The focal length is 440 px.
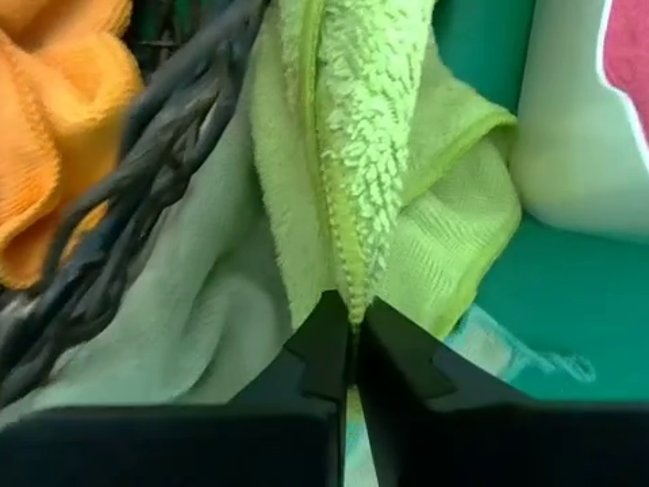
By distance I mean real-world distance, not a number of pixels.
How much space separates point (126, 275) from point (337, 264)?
6.4cm

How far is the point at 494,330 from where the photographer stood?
0.18 metres

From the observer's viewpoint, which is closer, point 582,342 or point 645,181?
point 645,181

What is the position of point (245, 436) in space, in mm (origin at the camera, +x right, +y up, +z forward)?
(-6, -15, 34)

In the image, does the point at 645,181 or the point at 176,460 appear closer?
the point at 176,460

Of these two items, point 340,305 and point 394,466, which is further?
point 340,305

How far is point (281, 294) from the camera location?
14.3cm

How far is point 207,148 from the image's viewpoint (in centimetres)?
12.5

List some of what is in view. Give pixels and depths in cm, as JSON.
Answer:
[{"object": "light green towel", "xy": [342, 203], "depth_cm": 9.5}]

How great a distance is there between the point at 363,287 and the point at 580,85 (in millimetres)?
93

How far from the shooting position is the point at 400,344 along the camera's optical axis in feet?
0.25

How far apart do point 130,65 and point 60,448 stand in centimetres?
12.6

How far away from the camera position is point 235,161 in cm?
13.1

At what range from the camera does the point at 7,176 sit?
0.12 meters

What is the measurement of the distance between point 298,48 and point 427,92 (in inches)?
3.05

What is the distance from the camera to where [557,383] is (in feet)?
0.59

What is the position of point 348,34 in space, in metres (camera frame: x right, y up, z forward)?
(0.005, 0.046, 0.097)

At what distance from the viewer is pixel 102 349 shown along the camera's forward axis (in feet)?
0.38
